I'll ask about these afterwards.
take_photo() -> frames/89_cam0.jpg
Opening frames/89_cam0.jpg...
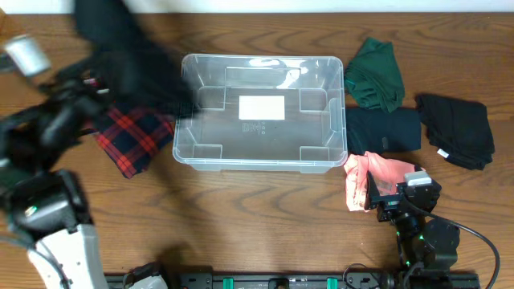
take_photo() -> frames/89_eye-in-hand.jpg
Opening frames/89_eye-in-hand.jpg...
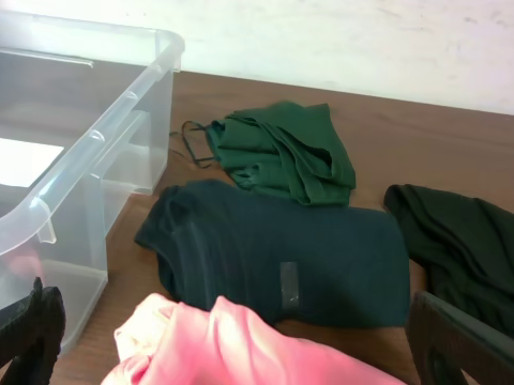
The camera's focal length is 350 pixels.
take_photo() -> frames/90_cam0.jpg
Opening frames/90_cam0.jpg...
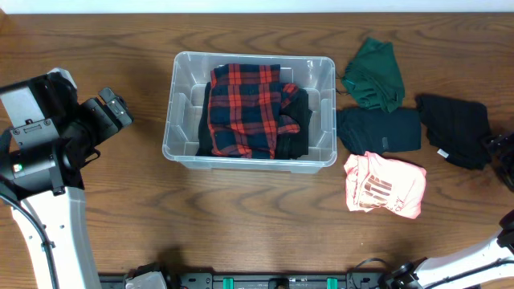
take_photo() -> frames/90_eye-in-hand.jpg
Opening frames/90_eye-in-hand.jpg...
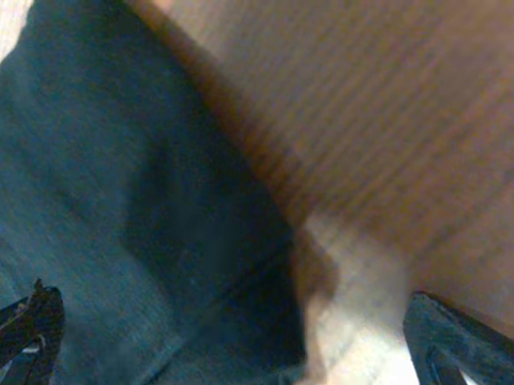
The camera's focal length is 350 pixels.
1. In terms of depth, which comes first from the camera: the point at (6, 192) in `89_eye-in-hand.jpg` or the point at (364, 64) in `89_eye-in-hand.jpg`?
point at (6, 192) in `89_eye-in-hand.jpg`
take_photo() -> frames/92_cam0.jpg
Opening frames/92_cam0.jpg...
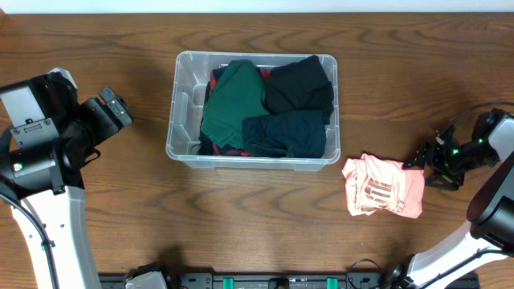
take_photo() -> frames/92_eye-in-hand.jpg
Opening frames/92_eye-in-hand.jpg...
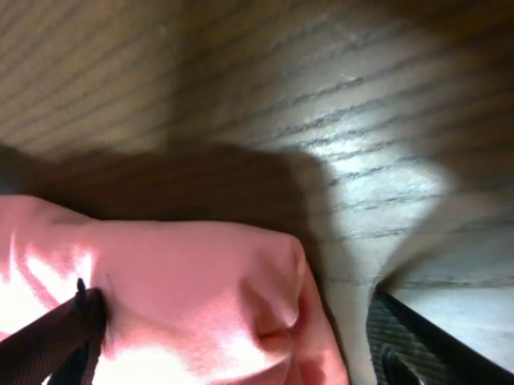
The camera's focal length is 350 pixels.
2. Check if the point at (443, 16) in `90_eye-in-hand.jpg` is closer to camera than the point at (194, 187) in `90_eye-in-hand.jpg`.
Yes
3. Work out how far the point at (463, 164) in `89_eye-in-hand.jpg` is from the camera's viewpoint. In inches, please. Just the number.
18.4
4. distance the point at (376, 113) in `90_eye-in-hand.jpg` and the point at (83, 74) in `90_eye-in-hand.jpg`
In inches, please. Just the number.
3.8
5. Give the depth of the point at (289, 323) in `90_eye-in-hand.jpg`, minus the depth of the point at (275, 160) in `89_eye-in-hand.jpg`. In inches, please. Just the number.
-9.2
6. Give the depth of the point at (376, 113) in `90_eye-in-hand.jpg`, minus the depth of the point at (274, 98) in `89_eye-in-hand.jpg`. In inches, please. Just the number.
-18.0
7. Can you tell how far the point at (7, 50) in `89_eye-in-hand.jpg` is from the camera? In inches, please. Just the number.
13.0
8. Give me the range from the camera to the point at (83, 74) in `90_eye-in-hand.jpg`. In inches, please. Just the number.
4.6
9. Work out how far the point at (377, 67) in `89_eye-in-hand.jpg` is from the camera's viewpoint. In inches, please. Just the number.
23.0
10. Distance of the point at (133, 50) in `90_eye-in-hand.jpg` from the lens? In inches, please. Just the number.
4.4
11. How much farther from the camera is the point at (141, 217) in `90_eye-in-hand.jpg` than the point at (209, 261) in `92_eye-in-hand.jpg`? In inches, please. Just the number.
1.0
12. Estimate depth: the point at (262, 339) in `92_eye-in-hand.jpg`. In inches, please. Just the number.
3.3
